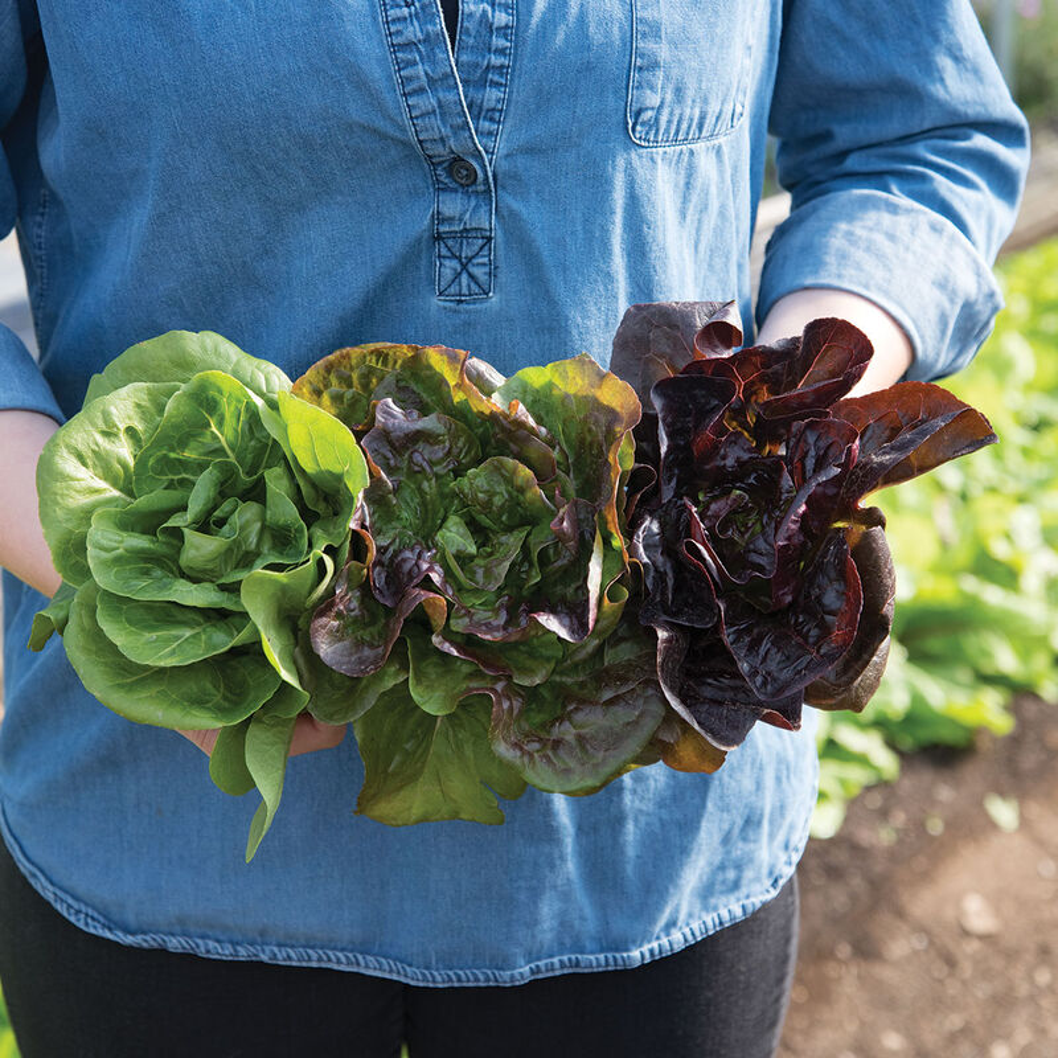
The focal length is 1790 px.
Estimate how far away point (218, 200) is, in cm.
78.9
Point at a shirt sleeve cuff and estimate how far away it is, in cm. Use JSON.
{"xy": [889, 270], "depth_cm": 87.5}
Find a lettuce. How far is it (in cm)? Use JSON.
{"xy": [197, 546], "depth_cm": 70.2}
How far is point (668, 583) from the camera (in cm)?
72.2
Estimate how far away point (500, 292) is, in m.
0.81
